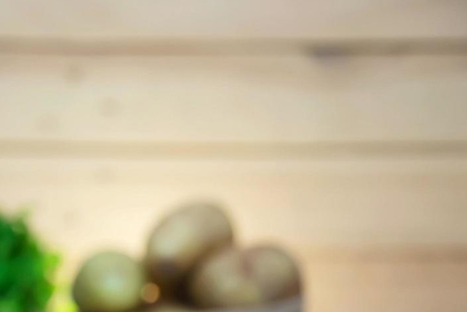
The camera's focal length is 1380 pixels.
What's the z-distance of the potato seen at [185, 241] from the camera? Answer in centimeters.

110.0 cm

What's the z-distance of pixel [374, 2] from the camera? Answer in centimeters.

130.0 cm

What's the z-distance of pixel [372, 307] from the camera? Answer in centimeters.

130.0 cm

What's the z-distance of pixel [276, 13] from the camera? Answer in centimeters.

130.2 cm

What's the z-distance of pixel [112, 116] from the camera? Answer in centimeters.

130.6 cm

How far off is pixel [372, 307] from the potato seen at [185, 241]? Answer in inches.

11.0 in

